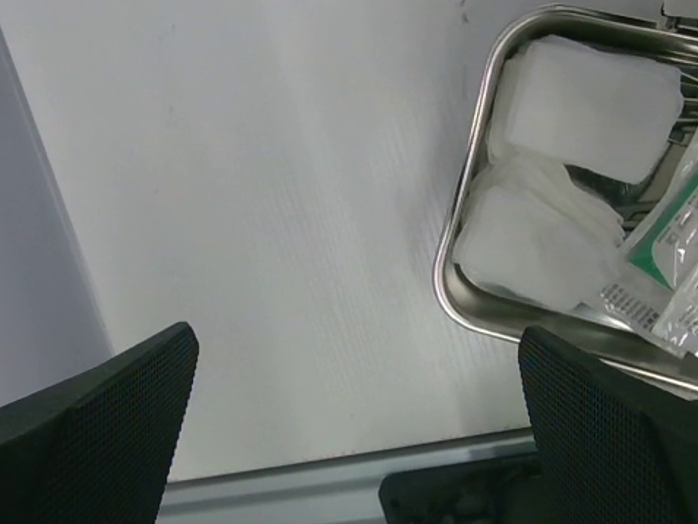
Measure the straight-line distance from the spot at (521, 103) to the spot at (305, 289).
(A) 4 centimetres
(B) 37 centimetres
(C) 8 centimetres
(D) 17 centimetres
D
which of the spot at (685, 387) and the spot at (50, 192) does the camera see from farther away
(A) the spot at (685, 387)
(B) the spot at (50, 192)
B
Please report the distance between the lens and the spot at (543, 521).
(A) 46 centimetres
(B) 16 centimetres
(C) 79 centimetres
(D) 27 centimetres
D
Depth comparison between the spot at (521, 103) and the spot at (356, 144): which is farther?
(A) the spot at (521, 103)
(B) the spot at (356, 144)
B
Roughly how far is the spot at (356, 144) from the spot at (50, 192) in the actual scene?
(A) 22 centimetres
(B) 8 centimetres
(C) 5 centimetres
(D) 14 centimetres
A
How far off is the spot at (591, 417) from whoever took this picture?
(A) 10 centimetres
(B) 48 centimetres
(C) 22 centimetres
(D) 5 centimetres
A
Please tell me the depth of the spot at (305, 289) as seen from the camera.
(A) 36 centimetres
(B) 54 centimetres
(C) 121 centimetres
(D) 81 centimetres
A
